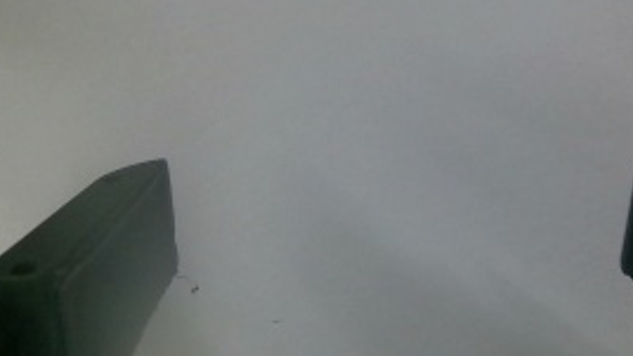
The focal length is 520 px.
Input: How far is the surface at (553, 95) away from the surface at (12, 64) in centimeters? Use a full sentence.
Output: From the surface at (553, 95) to the surface at (12, 64) it is 21.2 cm.
Input: How far is the surface at (296, 53) away from the surface at (36, 168) in centimeters? Use a full sentence.
Output: From the surface at (296, 53) to the surface at (36, 168) it is 10.0 cm.
Input: How far is the surface at (317, 116) away from the surface at (41, 175) in centimeters? Use a full sentence.
Output: From the surface at (317, 116) to the surface at (41, 175) it is 9.6 cm.
Input: Nearer to camera: the surface at (268, 218), or the surface at (296, 53)? Use a full sentence.
Output: Between the surface at (268, 218) and the surface at (296, 53), the one more in the foreground is the surface at (268, 218).
Input: Range to the surface at (553, 95) in centimeters? Use a full sentence.
Output: From the viewpoint of this photo, the surface at (553, 95) is 16.4 cm away.
Input: Say the depth of the surface at (317, 116). (Unit: centimeters) Use a full sentence.
Output: The distance between the camera and the surface at (317, 116) comes out to 17.6 cm.
Input: Work out how far the surface at (12, 64) is from the camera's viewpoint. (Unit: centimeters) Use a full sentence.
Output: The surface at (12, 64) is at a depth of 21.8 cm.
